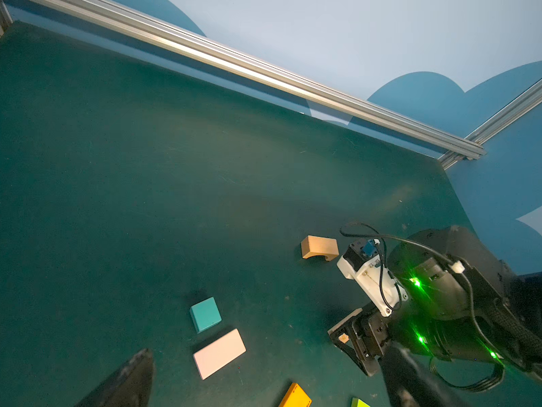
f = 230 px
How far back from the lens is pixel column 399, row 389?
7.6 centimeters
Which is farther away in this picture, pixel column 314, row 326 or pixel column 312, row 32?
pixel column 312, row 32
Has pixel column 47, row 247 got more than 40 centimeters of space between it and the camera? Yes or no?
no
